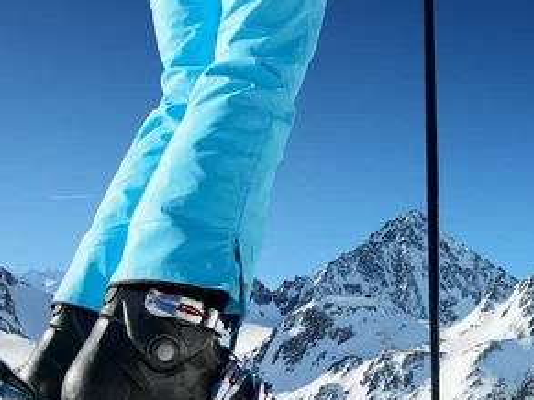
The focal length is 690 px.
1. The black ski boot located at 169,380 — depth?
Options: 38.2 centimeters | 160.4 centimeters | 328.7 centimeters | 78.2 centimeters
78.2 centimeters
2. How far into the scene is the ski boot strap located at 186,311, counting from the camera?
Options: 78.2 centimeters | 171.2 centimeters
78.2 centimeters
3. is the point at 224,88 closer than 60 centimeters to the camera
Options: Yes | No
No
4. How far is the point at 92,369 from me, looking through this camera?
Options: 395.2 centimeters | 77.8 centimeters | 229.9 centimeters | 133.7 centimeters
77.8 centimeters
